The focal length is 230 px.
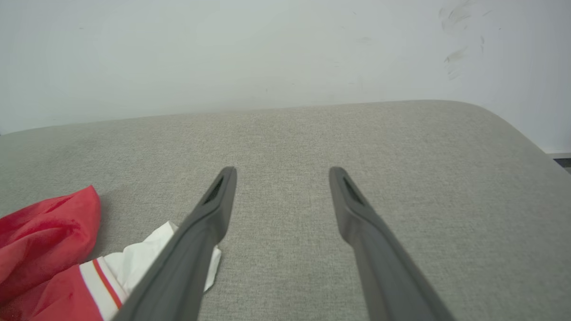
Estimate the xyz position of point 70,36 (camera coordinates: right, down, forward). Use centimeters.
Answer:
(-51.5, -29.8, 51.3)

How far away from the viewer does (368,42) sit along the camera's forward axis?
1.668ft

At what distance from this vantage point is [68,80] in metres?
0.582

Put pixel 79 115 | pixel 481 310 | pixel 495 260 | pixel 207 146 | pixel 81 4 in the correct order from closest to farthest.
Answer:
pixel 481 310, pixel 495 260, pixel 207 146, pixel 81 4, pixel 79 115

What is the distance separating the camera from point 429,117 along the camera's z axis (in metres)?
0.362

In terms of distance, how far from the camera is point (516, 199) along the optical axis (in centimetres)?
23.2

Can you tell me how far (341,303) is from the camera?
0.567 ft

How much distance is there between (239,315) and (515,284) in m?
0.215

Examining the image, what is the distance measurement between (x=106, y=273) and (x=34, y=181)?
257 mm

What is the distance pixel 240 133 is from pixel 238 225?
0.562 ft

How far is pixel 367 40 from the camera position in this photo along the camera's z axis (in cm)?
50.6

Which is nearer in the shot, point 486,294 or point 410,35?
point 486,294

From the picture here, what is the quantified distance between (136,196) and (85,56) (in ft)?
1.709

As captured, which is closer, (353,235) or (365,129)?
(353,235)

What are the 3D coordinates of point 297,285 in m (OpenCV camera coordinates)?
(0.010, 0.100, 0.183)

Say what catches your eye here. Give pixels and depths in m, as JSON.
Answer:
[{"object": "garment", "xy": [39, 238], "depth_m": 0.183}]

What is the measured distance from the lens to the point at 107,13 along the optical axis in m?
0.483

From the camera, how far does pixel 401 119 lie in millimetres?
358
